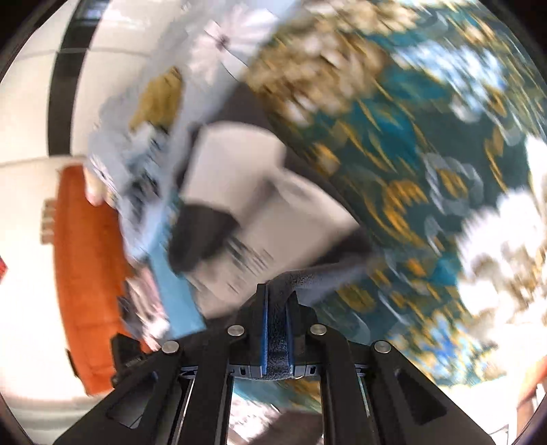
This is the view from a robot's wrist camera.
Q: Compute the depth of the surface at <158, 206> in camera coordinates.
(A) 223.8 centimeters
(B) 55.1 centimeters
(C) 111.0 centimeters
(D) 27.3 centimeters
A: (B) 55.1 centimeters
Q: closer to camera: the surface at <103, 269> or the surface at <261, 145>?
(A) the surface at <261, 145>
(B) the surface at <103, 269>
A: (A) the surface at <261, 145>
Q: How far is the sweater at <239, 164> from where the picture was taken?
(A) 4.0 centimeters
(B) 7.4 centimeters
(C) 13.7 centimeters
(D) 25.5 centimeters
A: (D) 25.5 centimeters
